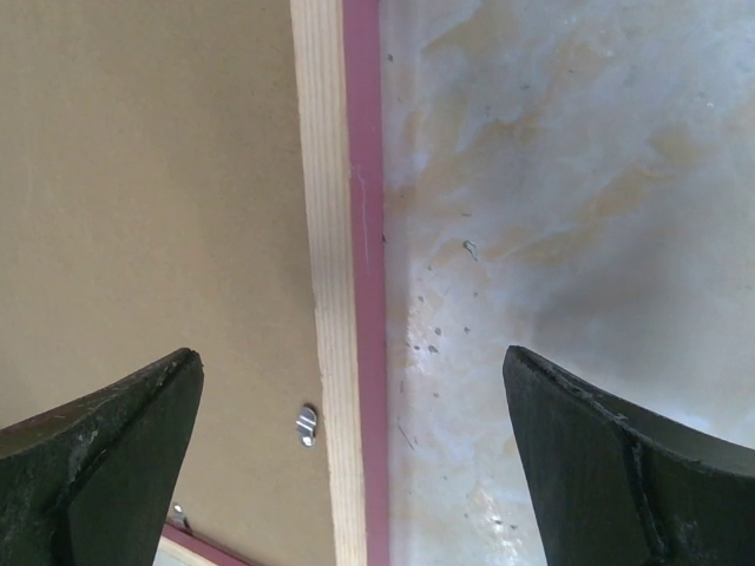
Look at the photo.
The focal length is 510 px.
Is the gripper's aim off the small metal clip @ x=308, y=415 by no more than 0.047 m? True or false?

false

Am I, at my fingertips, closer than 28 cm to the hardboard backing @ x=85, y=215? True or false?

true

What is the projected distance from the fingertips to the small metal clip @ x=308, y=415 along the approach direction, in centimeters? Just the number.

1.7

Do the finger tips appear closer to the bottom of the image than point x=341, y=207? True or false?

true

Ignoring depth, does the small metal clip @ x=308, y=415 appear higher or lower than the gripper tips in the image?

lower

